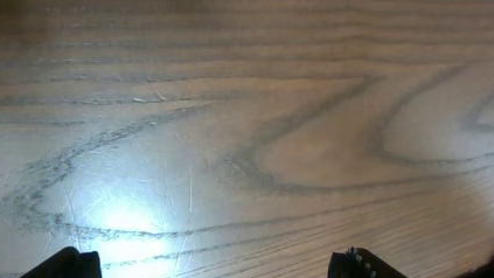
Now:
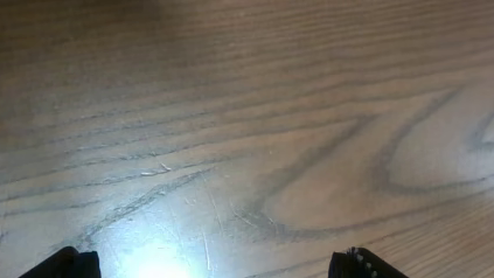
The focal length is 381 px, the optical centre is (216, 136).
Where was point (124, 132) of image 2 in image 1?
[120, 50]
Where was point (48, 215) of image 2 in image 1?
[26, 129]
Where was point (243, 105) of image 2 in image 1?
[251, 43]
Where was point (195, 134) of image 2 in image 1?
[196, 66]
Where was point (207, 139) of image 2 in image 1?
[208, 73]
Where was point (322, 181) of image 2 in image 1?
[318, 137]
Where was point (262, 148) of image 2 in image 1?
[263, 93]
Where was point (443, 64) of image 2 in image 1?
[456, 36]
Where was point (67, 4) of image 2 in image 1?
out of view
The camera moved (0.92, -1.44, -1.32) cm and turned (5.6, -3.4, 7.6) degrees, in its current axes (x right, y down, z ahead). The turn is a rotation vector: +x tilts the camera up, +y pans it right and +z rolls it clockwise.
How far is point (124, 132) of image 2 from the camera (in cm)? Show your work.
Same point in image 1: (120, 50)
Lens distortion: small
Corrected for the turn = (120, 50) rotated by (-5.6, 3.4, -7.6) degrees = (137, 101)
Parallax in y = 101 - 132 = -31 px
Pixels from centre = 101 - 136 = -35 px
Depth = (focal length * move down - pixels from centre * move ahead) / parallax = (381 * (-1.44) - (-35) * (-1.32)) / (-31) = (-548.64 - 46.2) / (-31) = -594.84 / (-31) = 19.2 cm
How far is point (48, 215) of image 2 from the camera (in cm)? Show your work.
Same point in image 1: (26, 129)
Lens distortion: small
Corrected for the turn = (26, 129) rotated by (-5.6, 3.4, -7.6) degrees = (56, 189)
Parallax in y = 189 - 215 = -26 px
Pixels from centre = 189 - 136 = 53 px
Depth = (focal length * move down - pixels from centre * move ahead) / parallax = (381 * (-1.44) - 53 * (-1.32)) / (-26) = (-548.64 - (-69.96)) / (-26) = -478.68 / (-26) = 18.4 cm
